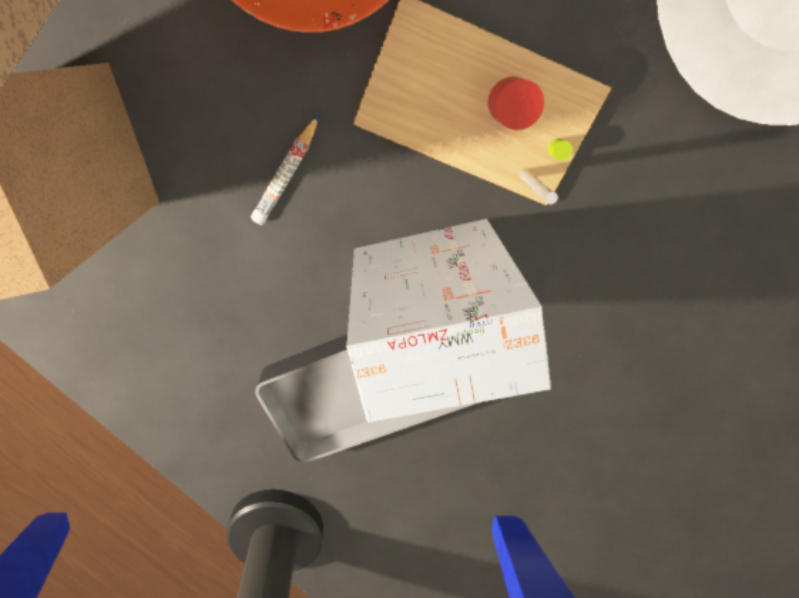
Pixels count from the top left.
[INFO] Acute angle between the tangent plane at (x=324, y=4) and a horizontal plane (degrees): 43
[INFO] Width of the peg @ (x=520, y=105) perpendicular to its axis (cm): 3
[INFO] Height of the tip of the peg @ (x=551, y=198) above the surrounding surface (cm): 7
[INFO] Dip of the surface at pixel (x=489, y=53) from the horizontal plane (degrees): 0
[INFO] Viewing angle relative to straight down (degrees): 23
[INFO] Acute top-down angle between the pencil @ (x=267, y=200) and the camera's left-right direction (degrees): 55
